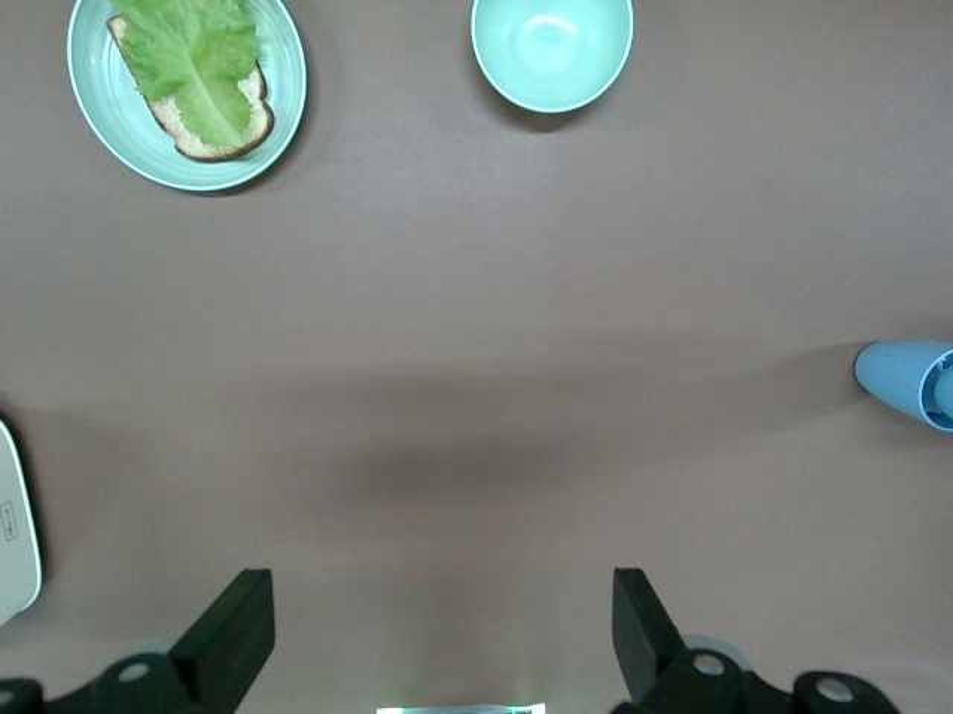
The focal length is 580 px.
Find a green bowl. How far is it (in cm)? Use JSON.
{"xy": [551, 55], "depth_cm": 52.3}
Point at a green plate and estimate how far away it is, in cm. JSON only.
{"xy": [116, 112], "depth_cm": 51.4}
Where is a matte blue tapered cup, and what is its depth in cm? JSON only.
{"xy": [904, 372], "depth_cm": 53.1}
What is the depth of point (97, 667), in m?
0.63
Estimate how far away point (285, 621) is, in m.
0.63
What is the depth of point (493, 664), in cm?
65.8
